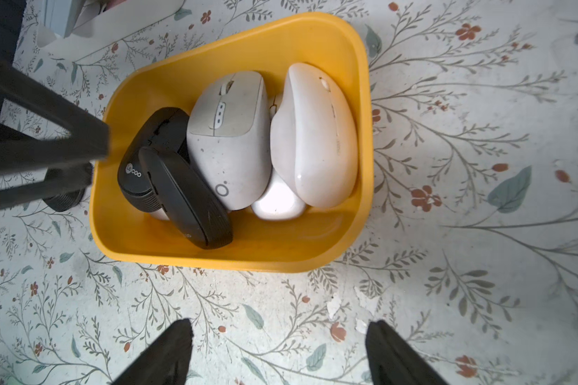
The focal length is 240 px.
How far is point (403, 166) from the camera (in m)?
0.188
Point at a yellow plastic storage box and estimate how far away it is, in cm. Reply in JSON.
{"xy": [311, 235], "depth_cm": 20.1}
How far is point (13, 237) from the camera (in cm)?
38.5
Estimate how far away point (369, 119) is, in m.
0.137
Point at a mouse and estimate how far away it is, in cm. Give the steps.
Location: (229, 118)
Opposite edges: (226, 75), (231, 210)
Apparent span = √((231 - 226)² + (210 - 75)²) = 135 px
True span ≈ 10.6 cm
Distance from the camera = focal length · true span / apparent span = 240 · 10.6 / 135 = 18.8 cm
